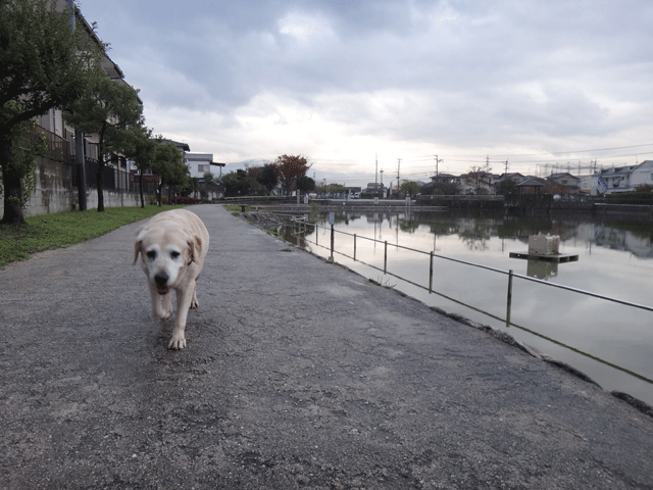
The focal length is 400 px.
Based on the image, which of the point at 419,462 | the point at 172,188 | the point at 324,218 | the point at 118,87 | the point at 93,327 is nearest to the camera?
the point at 419,462

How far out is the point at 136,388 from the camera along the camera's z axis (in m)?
3.24

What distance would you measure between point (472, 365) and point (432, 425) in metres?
1.32

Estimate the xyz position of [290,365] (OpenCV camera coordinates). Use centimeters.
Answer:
(-34, 114, 381)

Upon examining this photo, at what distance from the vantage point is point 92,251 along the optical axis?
35.9 ft

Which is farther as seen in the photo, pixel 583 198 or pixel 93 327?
pixel 583 198

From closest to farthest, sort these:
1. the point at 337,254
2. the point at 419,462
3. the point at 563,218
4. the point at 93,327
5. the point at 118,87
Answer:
the point at 419,462
the point at 93,327
the point at 337,254
the point at 118,87
the point at 563,218

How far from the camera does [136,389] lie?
3223 mm

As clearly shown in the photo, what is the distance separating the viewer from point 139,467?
2309mm

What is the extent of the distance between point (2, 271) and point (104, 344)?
550cm

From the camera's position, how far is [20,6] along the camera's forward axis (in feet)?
37.4

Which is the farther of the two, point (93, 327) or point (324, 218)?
point (324, 218)

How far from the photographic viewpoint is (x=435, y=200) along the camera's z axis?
3098 inches

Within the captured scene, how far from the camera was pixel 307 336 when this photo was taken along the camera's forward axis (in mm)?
4668

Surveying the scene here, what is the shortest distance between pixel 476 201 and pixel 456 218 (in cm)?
2563

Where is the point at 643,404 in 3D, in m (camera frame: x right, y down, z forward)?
(2.54, 1.28, 3.24)

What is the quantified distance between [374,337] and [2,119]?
13.7 meters

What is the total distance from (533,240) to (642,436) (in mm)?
16904

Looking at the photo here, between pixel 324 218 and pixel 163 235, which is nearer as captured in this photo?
pixel 163 235

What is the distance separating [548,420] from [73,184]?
26523 mm

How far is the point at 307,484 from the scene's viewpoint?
2.22 m

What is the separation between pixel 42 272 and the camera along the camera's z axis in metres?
7.93

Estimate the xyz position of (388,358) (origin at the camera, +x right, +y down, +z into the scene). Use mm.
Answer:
(619, 1141, 4059)
